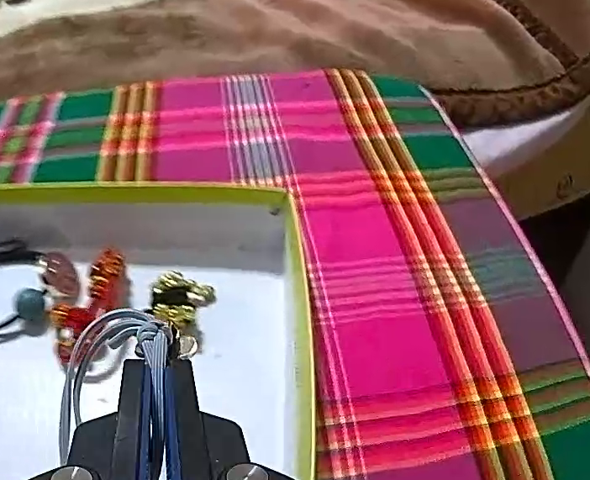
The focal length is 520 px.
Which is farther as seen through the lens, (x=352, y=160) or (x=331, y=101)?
(x=331, y=101)

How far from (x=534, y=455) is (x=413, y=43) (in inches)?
18.52

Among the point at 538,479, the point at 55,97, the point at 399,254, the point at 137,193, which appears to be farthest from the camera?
the point at 55,97

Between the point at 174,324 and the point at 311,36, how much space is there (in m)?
0.414

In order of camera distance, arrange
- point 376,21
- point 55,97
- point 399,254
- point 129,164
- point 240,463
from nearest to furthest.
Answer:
point 240,463 < point 399,254 < point 129,164 < point 55,97 < point 376,21

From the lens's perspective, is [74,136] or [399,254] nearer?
[399,254]

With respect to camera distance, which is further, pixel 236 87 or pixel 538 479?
pixel 236 87

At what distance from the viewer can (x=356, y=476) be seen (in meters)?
0.156

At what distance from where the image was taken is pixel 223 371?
17.8cm

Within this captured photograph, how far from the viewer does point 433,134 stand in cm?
30.3

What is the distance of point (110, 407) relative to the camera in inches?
6.36

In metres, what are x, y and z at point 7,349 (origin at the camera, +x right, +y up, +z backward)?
(-0.108, -0.043, -0.172)

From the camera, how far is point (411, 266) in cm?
22.3

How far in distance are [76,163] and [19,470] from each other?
0.174 m

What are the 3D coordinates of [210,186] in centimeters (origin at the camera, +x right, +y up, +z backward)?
(-3.3, 2.1, -20.1)

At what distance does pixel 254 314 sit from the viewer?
198mm

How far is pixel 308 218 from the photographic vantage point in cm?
24.2

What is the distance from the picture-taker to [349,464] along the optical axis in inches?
6.24

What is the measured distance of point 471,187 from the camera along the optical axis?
0.880 feet

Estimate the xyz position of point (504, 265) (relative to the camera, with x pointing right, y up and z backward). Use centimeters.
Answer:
(10.0, -1.1, -22.9)

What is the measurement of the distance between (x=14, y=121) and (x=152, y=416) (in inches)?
10.47

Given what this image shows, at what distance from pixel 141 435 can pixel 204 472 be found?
17 millimetres

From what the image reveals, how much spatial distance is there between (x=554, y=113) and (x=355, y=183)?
1.376 feet
